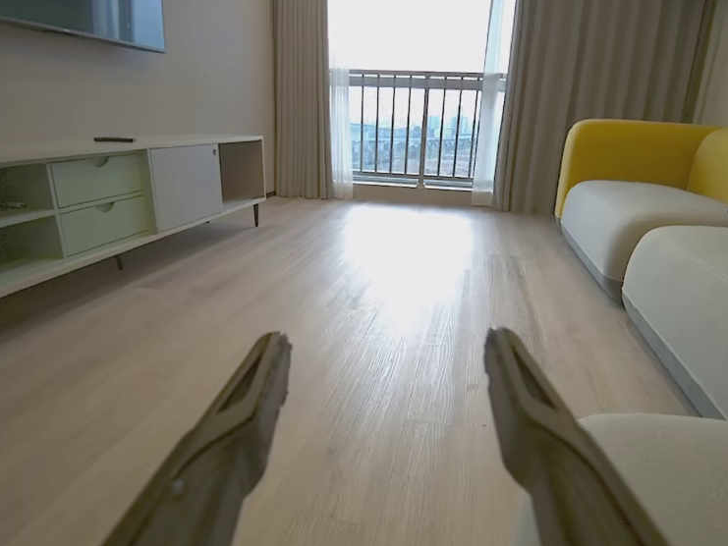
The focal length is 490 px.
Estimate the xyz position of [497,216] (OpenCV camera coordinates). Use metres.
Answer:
(0.889, -0.370, 3.205)

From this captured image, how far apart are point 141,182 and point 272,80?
6.797ft

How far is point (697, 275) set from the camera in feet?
3.575

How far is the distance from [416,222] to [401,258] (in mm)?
785

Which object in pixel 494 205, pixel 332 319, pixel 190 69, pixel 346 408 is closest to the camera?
pixel 346 408

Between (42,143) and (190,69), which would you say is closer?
(42,143)

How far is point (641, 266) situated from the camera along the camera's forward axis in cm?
144.1

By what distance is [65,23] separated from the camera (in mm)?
1714

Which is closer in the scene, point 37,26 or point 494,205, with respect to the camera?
point 37,26

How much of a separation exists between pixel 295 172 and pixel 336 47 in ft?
3.111

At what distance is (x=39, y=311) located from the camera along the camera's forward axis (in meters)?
1.596

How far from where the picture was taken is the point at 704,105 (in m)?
3.023

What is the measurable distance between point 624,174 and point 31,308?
2.724 meters

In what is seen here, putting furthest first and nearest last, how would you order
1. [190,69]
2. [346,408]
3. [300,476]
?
[190,69]
[346,408]
[300,476]

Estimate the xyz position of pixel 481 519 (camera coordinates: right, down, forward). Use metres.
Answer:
(0.195, 0.409, 0.802)

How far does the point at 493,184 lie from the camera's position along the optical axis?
3.591 metres

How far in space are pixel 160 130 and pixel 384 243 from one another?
123.5cm

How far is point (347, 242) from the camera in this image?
252.7 centimetres

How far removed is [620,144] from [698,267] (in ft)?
5.498

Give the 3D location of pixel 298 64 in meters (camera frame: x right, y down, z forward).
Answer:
(-0.473, -1.502, 3.513)

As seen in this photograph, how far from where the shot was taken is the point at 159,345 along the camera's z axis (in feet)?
4.561

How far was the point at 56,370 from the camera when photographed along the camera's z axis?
1246mm
